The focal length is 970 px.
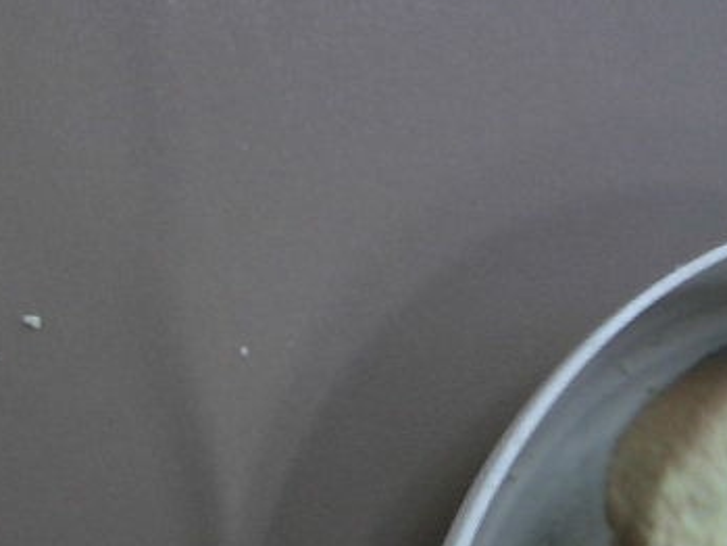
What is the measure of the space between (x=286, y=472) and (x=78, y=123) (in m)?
0.07

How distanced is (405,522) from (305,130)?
0.239 feet

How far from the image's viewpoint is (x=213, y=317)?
0.17 m

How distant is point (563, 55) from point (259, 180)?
0.07 metres

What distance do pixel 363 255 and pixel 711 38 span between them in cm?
9.6

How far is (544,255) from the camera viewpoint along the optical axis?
0.628ft

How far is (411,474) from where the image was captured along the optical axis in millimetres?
174

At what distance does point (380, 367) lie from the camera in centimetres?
17.5

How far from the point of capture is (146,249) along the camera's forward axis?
0.16 metres

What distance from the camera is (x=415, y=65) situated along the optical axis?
187mm

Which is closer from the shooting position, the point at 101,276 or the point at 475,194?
the point at 101,276

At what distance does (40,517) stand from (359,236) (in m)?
0.07

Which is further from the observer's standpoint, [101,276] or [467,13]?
[467,13]

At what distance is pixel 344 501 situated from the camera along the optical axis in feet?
0.55

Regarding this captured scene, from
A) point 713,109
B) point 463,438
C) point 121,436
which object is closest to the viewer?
point 121,436

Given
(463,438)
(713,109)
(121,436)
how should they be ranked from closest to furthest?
(121,436)
(463,438)
(713,109)

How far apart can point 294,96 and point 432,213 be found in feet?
0.11

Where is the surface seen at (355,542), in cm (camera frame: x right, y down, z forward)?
(-0.1, 4.7, 16.8)

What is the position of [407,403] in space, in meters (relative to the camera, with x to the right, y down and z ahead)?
(0.008, 0.024, 0.176)

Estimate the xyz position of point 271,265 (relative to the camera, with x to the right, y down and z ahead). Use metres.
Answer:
(-0.016, -0.001, 0.170)

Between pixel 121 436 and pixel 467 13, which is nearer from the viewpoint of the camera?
pixel 121 436

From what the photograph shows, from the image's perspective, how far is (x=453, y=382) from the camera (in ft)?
0.59

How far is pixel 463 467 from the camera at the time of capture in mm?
178
